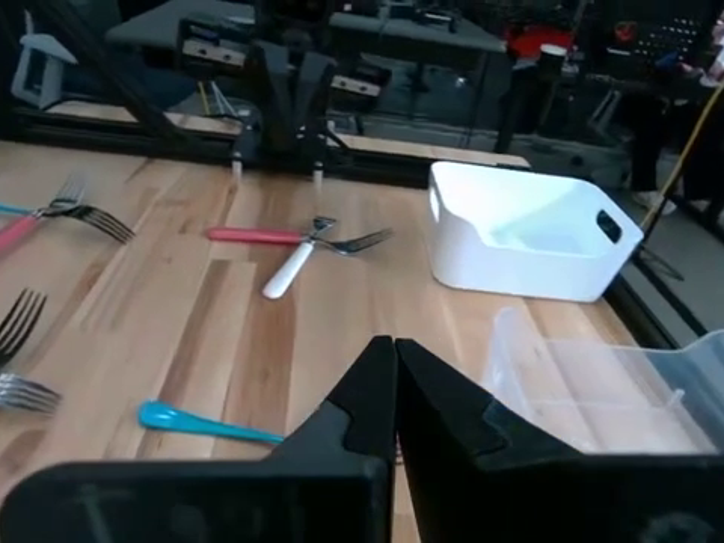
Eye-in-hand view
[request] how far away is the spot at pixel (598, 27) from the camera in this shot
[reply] 1993mm.
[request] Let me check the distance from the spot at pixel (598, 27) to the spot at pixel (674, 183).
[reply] 1256mm.
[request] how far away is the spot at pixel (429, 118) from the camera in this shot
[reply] 3614mm.
